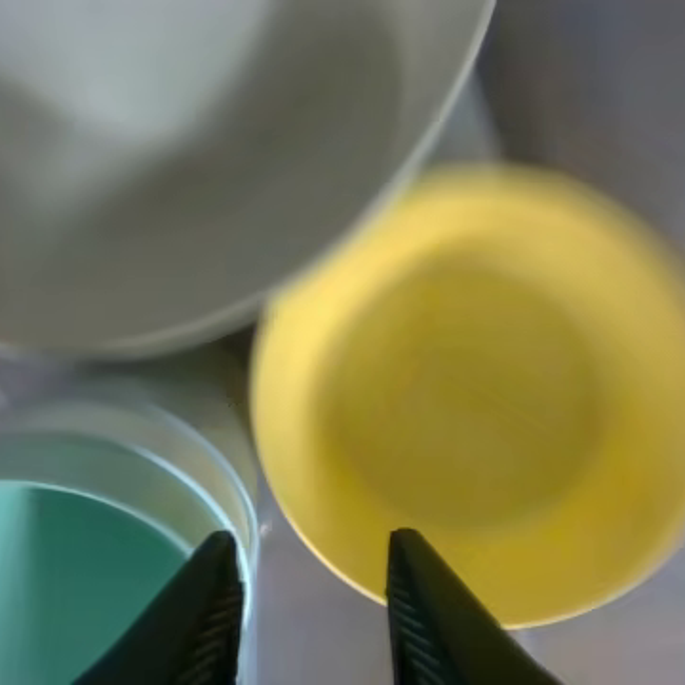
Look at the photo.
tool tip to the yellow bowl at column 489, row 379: 156mm.
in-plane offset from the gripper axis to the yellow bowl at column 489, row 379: Right by 65mm, down by 44mm.
